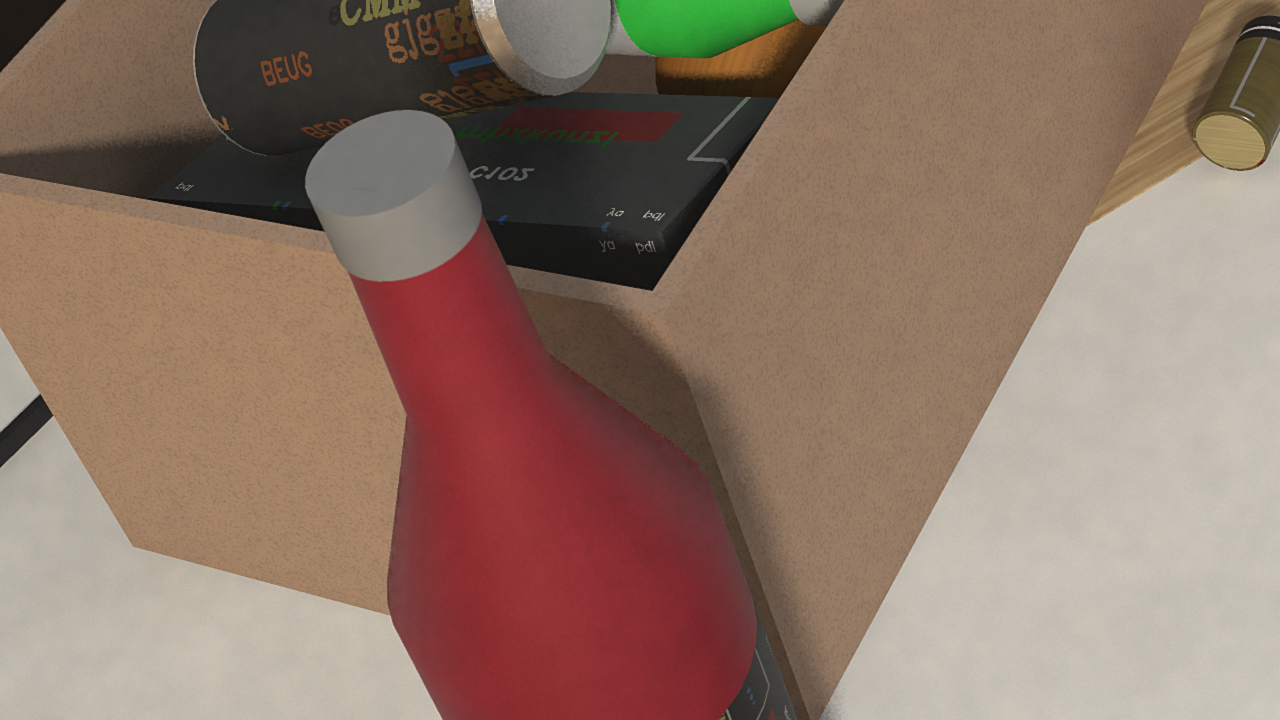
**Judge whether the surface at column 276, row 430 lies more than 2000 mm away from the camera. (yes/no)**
no

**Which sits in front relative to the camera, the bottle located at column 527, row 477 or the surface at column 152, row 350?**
I'd say the bottle located at column 527, row 477.

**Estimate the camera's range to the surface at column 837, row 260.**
The camera is 723 mm from the surface at column 837, row 260.

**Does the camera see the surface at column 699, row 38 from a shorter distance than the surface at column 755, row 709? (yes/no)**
no

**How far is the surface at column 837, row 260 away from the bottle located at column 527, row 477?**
Around 208 mm, point to point.

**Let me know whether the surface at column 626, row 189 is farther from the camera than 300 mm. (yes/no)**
yes

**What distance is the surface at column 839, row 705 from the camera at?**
It's roughly 766 mm from the lens.

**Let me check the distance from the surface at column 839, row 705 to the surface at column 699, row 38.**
Around 200 mm, point to point.

